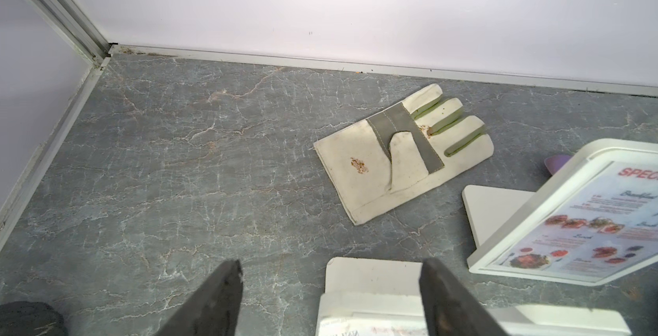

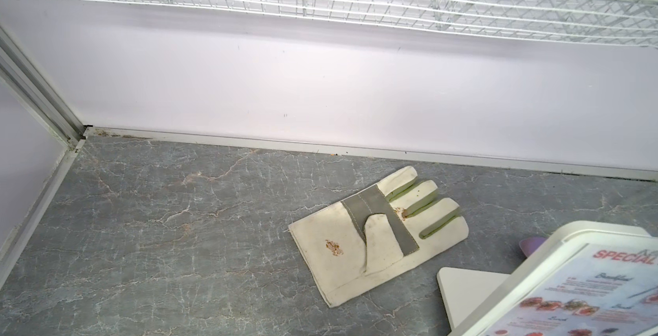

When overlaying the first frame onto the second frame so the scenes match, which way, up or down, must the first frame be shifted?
down
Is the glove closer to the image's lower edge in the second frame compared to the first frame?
yes
